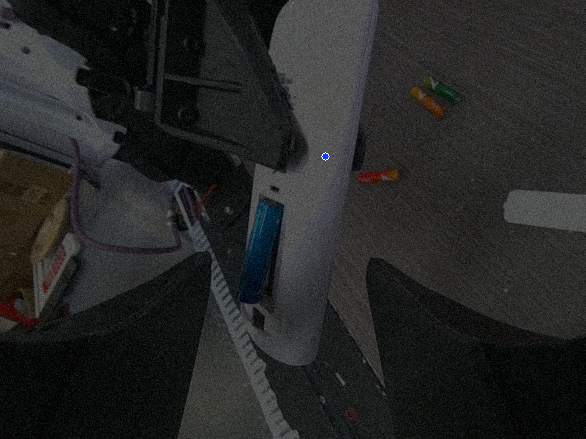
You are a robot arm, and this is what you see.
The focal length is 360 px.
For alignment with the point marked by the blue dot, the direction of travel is right.
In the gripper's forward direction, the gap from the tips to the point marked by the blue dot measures 11 millimeters.
